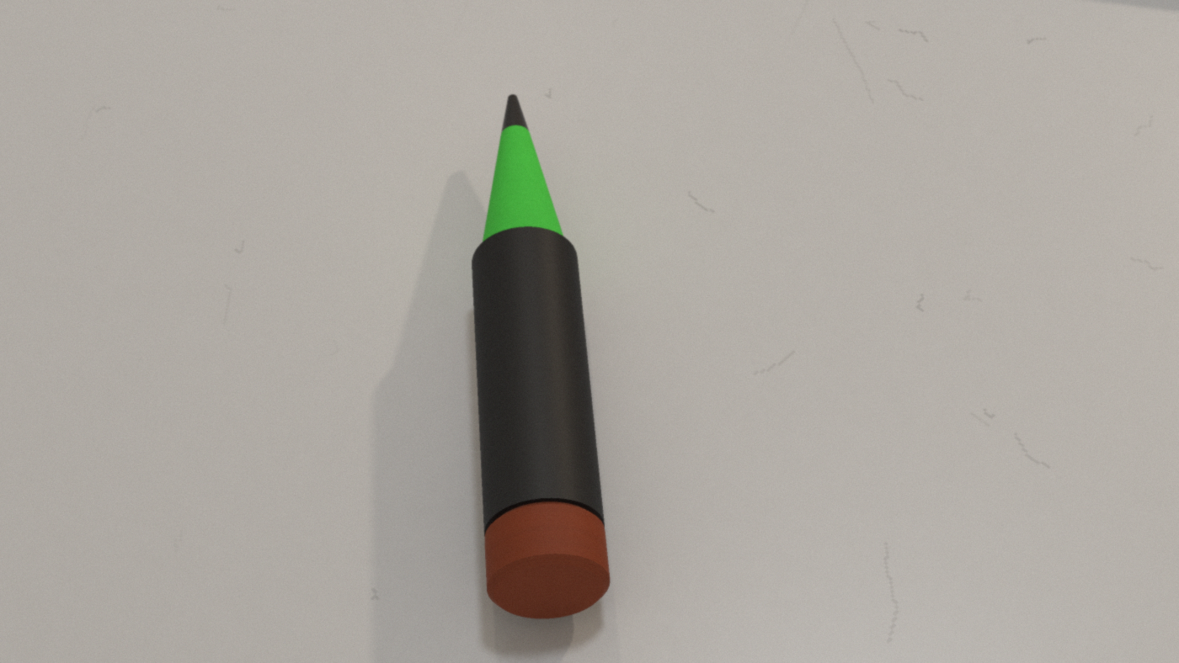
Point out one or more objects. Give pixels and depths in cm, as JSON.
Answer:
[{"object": "marker", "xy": [534, 398], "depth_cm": 23.9}]

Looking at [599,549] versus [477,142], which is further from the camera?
[477,142]

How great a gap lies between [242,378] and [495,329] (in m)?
0.046

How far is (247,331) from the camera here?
27.1 centimetres

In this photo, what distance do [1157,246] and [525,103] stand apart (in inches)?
4.54

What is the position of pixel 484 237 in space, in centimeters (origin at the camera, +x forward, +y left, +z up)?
(26.6, 1.7, 1.5)

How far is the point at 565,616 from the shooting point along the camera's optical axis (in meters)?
0.234

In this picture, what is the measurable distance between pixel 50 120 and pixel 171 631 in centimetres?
11.5

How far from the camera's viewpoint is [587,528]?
0.227 m

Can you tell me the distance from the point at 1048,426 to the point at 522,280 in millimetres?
85

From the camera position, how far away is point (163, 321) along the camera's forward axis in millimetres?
273

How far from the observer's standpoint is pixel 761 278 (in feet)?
0.899

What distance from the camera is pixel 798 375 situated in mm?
261

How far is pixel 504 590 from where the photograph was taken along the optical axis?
0.227 m

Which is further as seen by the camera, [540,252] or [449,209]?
[449,209]

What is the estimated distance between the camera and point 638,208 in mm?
285

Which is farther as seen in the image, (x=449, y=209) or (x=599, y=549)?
(x=449, y=209)

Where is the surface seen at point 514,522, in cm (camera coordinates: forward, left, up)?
(22.7, 1.1, -2.7)
